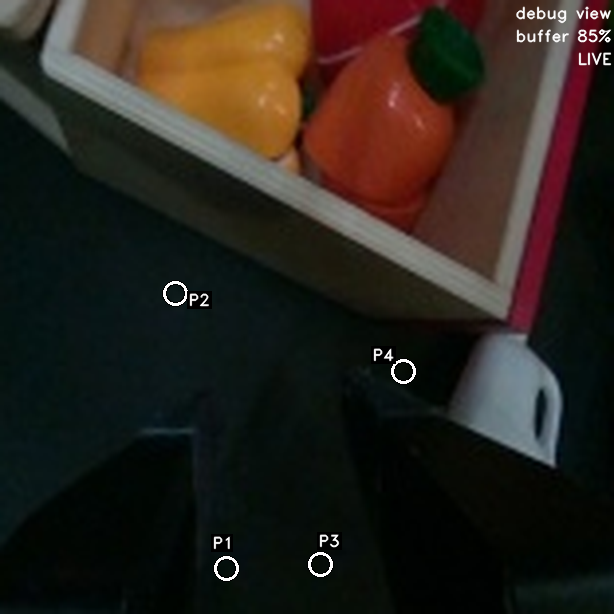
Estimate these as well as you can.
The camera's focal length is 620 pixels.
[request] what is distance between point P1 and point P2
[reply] 2.8 in
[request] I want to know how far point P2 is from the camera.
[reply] 7.9 in
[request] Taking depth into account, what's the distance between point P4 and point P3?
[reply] 2.2 in
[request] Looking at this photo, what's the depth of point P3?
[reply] 8.2 in
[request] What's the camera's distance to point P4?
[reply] 8.4 in
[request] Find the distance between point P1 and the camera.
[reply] 8.0 in
